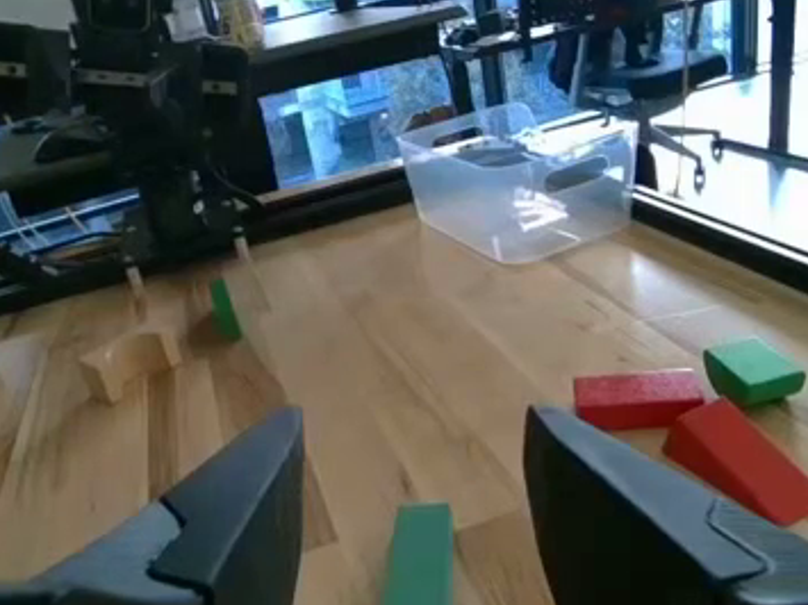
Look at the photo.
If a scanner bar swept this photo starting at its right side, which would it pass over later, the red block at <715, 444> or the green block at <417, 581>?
the green block
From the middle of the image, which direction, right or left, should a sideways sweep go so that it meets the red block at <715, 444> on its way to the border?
right
